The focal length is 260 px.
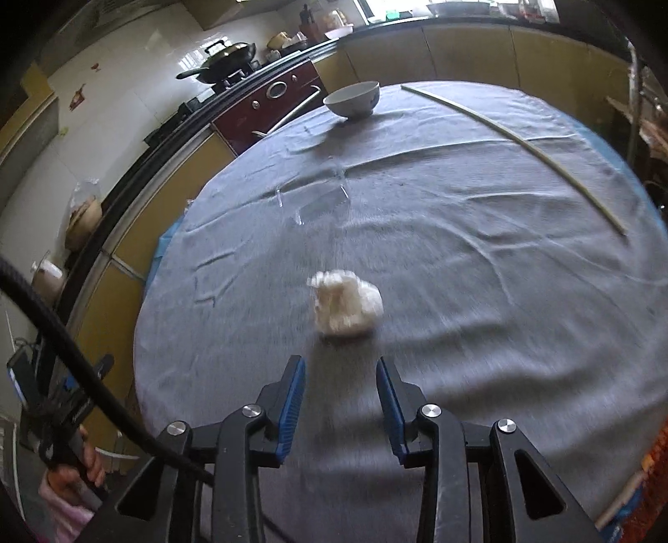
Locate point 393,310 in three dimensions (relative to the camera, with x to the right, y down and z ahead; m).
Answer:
(0.044, 0.013, 0.197)

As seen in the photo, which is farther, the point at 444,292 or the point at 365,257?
the point at 365,257

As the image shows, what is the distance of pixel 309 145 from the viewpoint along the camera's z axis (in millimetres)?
418

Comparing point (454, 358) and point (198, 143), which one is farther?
point (198, 143)

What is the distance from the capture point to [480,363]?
149 mm

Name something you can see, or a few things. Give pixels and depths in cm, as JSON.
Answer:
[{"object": "long thin stick", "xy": [522, 144], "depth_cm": 22.5}, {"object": "white bowl", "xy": [353, 99], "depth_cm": 35.8}, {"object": "grey tablecloth", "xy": [459, 293], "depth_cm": 18.0}, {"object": "crumpled white paper wad", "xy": [345, 304], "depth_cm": 18.3}]

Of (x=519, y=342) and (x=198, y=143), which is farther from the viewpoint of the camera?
(x=198, y=143)

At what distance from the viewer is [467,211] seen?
0.21 metres

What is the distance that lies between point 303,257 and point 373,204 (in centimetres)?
9.6

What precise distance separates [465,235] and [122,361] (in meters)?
0.69

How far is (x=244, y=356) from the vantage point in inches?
9.21

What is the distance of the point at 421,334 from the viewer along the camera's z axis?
0.583 ft

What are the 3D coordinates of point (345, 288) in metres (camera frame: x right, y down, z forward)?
(0.006, -0.004, 0.183)

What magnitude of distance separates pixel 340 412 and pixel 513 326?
13.9 cm

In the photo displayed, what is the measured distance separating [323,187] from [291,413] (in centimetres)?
30.3

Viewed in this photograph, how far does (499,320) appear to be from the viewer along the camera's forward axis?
0.515 feet

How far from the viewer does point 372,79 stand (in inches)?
39.37

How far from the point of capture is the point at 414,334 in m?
0.18
